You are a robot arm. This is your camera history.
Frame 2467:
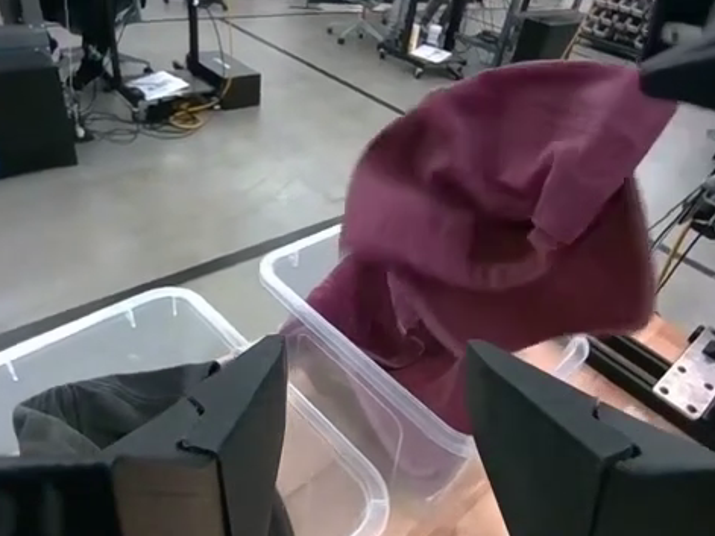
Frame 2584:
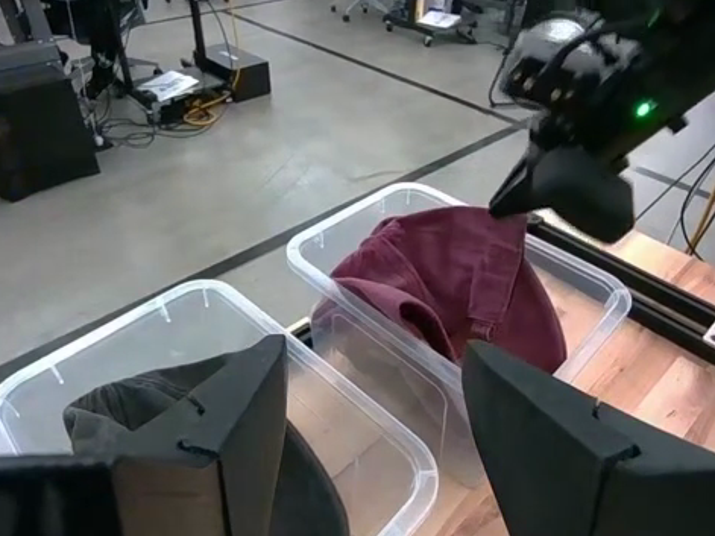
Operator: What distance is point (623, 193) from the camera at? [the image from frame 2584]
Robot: Somewhere near 0.3 meters.
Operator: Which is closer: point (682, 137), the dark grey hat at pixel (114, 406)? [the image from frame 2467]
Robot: It looks like the dark grey hat at pixel (114, 406) is nearer.
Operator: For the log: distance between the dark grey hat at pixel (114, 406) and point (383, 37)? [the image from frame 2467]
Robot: ~5.2 meters
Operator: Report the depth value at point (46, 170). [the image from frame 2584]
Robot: Roughly 2.4 meters from the viewpoint.
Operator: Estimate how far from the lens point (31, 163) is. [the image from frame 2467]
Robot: I'd estimate 2.3 meters.
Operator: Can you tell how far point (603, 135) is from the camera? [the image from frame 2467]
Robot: Roughly 0.3 meters.
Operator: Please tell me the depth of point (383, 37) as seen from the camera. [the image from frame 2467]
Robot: Looks like 5.0 meters.
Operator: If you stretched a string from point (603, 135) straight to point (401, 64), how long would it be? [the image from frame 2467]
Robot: About 5.0 meters apart.
